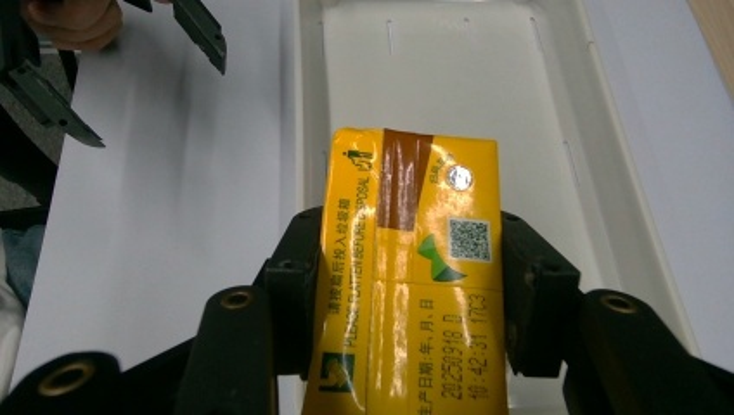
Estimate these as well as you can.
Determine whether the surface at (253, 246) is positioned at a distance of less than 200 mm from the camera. nope
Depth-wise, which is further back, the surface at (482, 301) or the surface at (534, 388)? the surface at (534, 388)
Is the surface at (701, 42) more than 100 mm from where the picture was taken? yep
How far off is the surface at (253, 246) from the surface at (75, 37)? about 182 mm
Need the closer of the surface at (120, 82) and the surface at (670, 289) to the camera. the surface at (670, 289)
